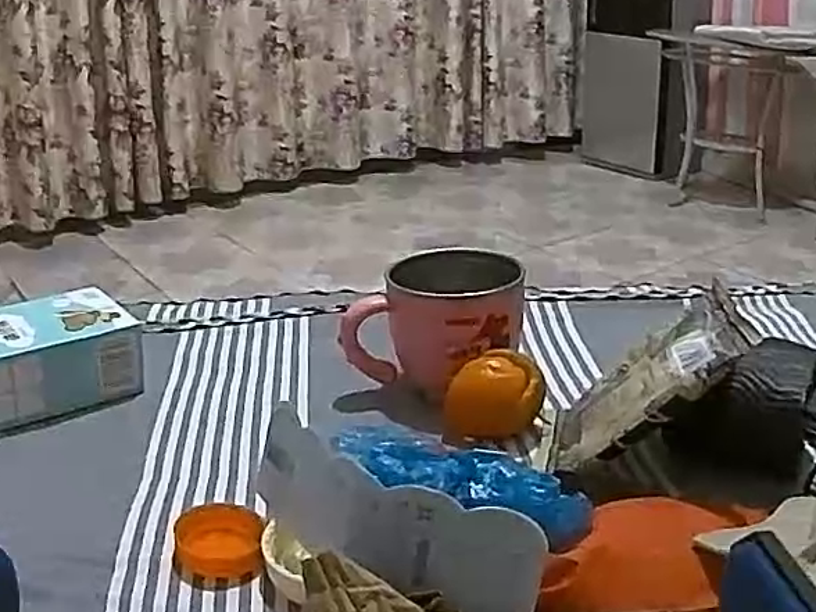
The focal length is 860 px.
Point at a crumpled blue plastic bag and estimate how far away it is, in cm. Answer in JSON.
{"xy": [461, 478], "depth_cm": 30.9}
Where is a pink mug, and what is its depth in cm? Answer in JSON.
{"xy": [454, 311], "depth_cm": 45.4}
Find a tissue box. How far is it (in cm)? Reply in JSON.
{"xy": [42, 360], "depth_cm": 46.4}
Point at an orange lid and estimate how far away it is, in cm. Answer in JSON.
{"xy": [218, 540], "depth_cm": 35.6}
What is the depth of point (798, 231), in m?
2.350
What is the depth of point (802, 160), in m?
2.571
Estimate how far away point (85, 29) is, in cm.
222.5
